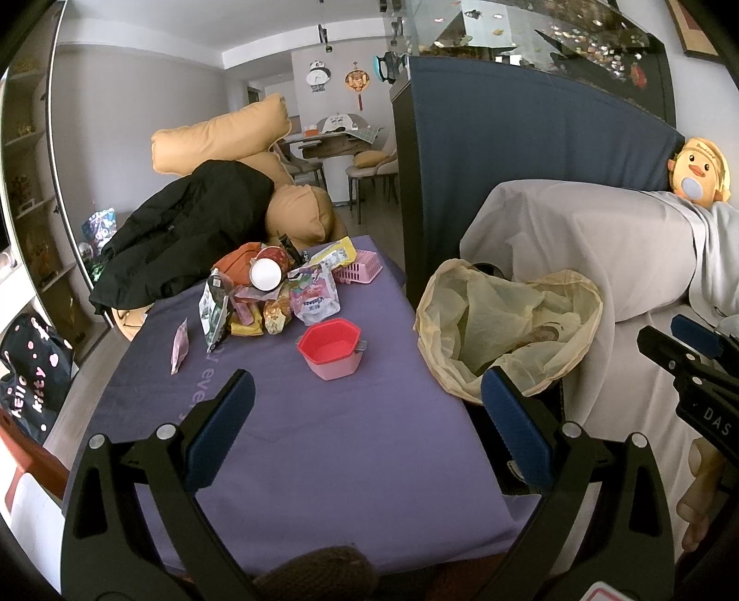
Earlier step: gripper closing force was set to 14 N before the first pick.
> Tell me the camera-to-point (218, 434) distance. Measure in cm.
7.3 centimeters
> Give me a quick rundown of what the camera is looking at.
It's a lived-in room with a purple-covered surface in the middle, holding a pile of snack-type packets and a couple of small plastic containers. A lined bin sits to the right next to a sofa under a pale cover, and cushions with a black garment are heaped at the back left. Black gripper fingers with blue pads frame the bottom of the view.
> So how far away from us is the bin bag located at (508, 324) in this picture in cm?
35.3 centimeters
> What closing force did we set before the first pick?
14 N
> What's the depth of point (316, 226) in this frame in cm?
68.0 centimeters
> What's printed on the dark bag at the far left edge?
It has pale lettering that looks like "Hello Kitty", plus small pink and white marks.
